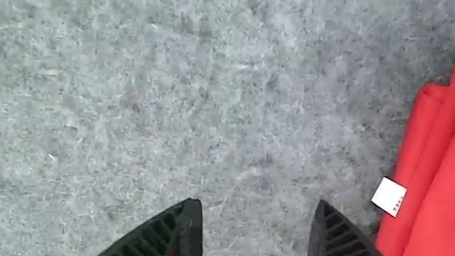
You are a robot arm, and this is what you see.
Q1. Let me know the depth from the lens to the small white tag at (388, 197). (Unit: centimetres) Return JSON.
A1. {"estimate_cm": 21.4}

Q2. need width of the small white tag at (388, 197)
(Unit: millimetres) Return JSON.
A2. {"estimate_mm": 14}

